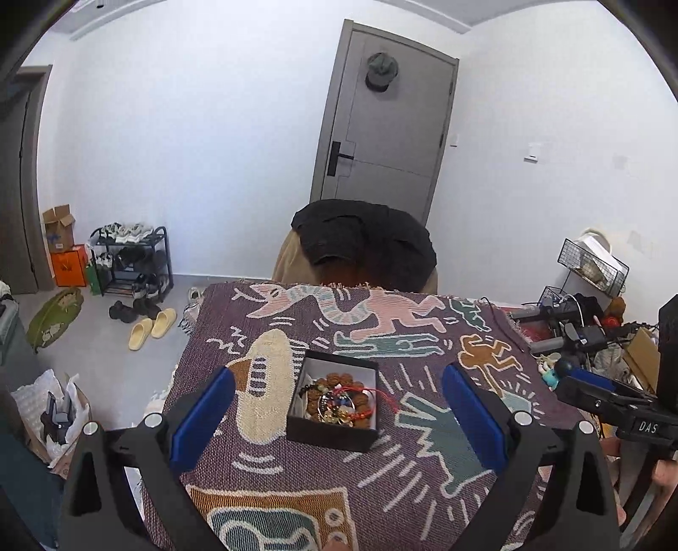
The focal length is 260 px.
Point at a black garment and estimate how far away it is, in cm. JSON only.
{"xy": [365, 242], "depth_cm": 80.8}
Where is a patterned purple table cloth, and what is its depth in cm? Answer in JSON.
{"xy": [297, 488], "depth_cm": 23.3}
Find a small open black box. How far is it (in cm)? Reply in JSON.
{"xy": [333, 430], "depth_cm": 26.5}
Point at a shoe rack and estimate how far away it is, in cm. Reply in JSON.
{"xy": [134, 261], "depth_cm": 143.2}
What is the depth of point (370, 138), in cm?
153.9
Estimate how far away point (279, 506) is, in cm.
20.3
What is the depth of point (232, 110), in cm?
127.6
